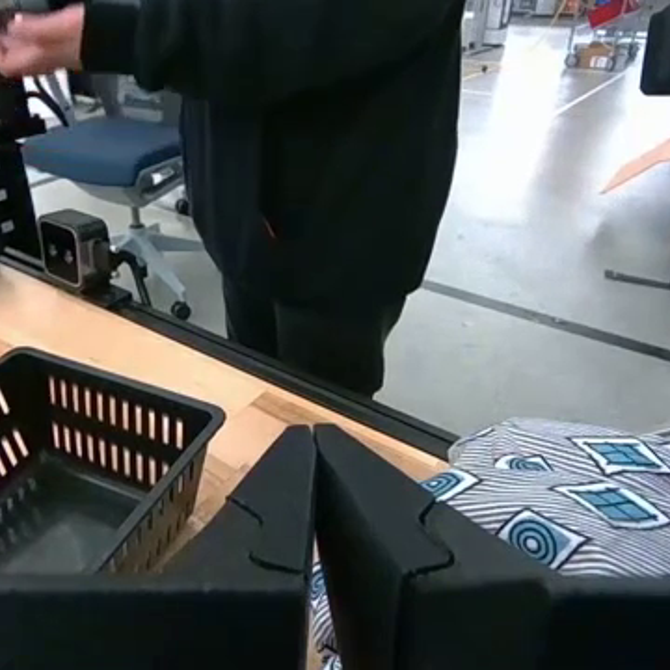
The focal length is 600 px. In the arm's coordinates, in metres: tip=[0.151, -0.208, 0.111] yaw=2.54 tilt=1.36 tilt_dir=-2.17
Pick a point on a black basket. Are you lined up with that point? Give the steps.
Black basket: pixel (32, 481)
Spot straight below the gripper: below the image
Error right in the image ≈ -0.114 m
Error up in the image ≈ 0.115 m
Image right, in the arm's axes = (cos(yaw), sin(yaw)) = (cos(2.54), sin(2.54)) = (-0.824, 0.566)
Image up, in the arm's axes = (-sin(yaw), cos(yaw)) = (-0.566, -0.824)
Move = error right × image right + error up × image up = -0.114 × (-0.824, 0.566) + 0.115 × (-0.566, -0.824) = (0.029, -0.159) m
Goal = tip + move = (0.151, -0.208) + (0.029, -0.159) = (0.180, -0.367) m
Length of the move = √(0.029² + (-0.159)²) = 0.162 m
Lined up (within 0.02 m)? 0.162 ≥ 0.02, so no
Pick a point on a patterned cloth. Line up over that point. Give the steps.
Patterned cloth: pixel (615, 503)
Spot straight below the gripper: below the image
Error right in the image ≈ 0.095 m
Error up in the image ≈ 0.041 m
Image right, in the arm's axes = (cos(yaw), sin(yaw)) = (cos(2.54), sin(2.54)) = (-0.824, 0.566)
Image up, in the arm's axes = (-sin(yaw), cos(yaw)) = (-0.566, -0.824)
Move = error right × image right + error up × image up = 0.095 × (-0.824, 0.566) + 0.041 × (-0.566, -0.824) = (-0.101, 0.020) m
Goal = tip + move = (0.151, -0.208) + (-0.101, 0.020) = (0.050, -0.188) m
Length of the move = √((-0.101)² + 0.020²) = 0.103 m
Already lined up (within 0.02 m)? 0.103 ≥ 0.02, so no
